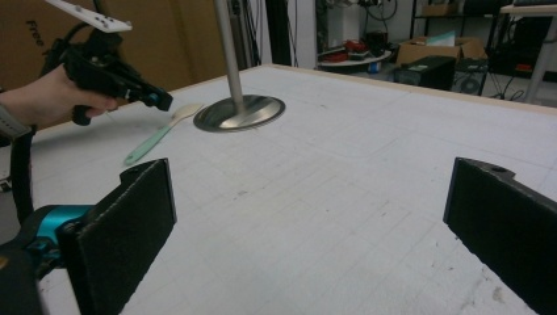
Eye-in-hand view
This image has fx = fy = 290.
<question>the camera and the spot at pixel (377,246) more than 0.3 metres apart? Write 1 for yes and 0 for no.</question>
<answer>0</answer>
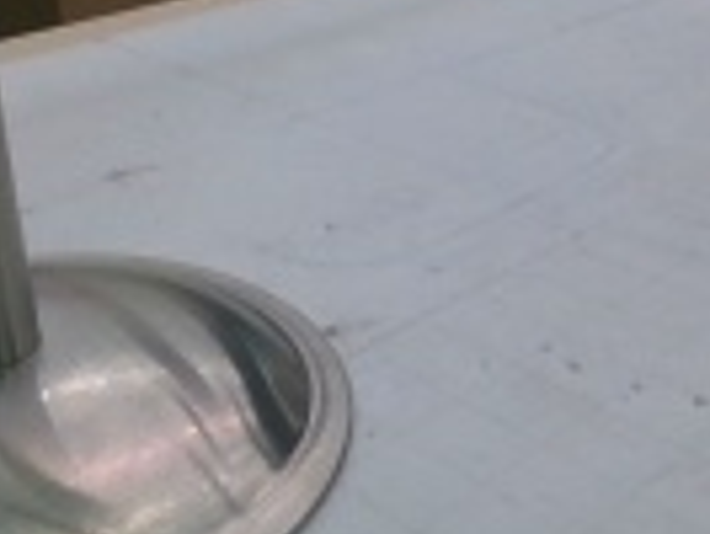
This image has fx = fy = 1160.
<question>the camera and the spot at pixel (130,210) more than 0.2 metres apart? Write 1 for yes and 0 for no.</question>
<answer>1</answer>
